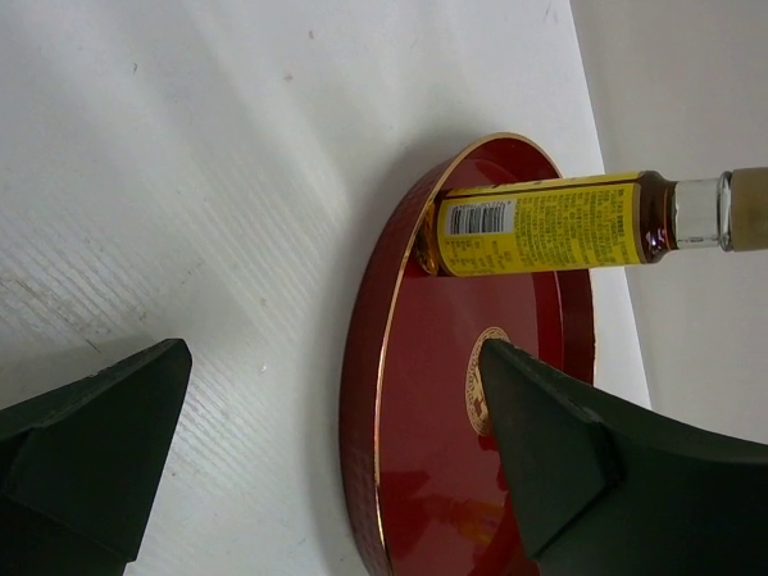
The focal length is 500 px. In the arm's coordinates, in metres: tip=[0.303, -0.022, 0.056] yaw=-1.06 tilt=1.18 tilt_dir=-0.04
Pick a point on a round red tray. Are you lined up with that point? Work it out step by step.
Round red tray: at (427, 495)
Where the gripper would land if it went straight down: (238, 343)
Offset right in the picture ≈ 0.121 m
Offset up in the picture ≈ -0.089 m
Picture right, in the arm's axes = (cos(yaw), sin(yaw)) = (cos(-1.06), sin(-1.06)) = (0.489, -0.872)
Picture up, in the arm's axes = (-sin(yaw), cos(yaw)) = (0.872, 0.489)
Move = offset right * picture right + offset up * picture up = 0.121 * (0.489, -0.872) + (-0.089) * (0.872, 0.489) = (-0.018, -0.149) m
Goal = tip + move = (0.303, -0.022) + (-0.018, -0.149) = (0.285, -0.171) m
Distance to move = sqrt((-0.018)^2 + (-0.149)^2) = 0.150 m
Lined up (within 0.02 m)? 0.150 >= 0.02, so no
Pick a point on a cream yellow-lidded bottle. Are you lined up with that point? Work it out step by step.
Cream yellow-lidded bottle: at (616, 220)
Where the gripper would land if it went straight down: (238, 343)
Offset right in the picture ≈ 0.095 m
Offset up in the picture ≈ 0.045 m
Picture right, in the arm's axes = (cos(yaw), sin(yaw)) = (cos(-1.06), sin(-1.06)) = (0.489, -0.872)
Picture up, in the arm's axes = (-sin(yaw), cos(yaw)) = (0.872, 0.489)
Move = offset right * picture right + offset up * picture up = 0.095 * (0.489, -0.872) + 0.045 * (0.872, 0.489) = (0.086, -0.061) m
Goal = tip + move = (0.303, -0.022) + (0.086, -0.061) = (0.389, -0.083) m
Distance to move = sqrt(0.086^2 + (-0.061)^2) = 0.105 m
Lined up (within 0.02 m)? 0.105 >= 0.02, so no
